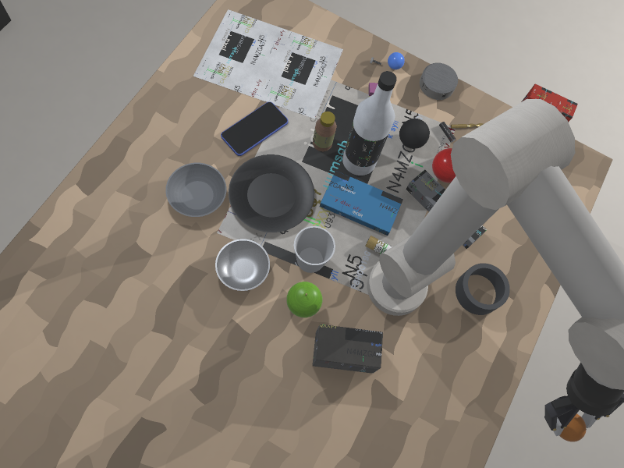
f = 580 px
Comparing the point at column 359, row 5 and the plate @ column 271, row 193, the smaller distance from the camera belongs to the plate @ column 271, row 193.
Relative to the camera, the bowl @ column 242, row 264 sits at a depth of 1.18 meters.
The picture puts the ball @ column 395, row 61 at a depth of 1.36 meters.
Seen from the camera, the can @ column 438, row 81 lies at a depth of 1.35 meters.
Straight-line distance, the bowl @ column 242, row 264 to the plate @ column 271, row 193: 0.17 meters.
